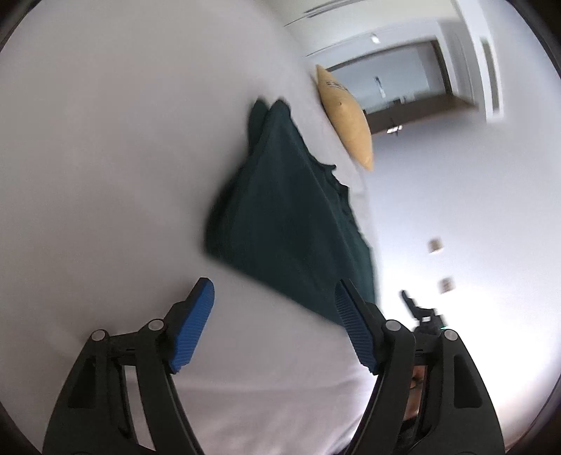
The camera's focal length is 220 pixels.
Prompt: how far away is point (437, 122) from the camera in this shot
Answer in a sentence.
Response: It's 2181 millimetres away.

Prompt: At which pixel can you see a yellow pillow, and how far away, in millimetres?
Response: (346, 116), 779 millimetres

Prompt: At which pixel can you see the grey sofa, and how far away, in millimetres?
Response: This image doesn't seem to have a grey sofa in it.

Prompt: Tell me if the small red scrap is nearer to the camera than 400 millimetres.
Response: No small red scrap in view, so I can't say.

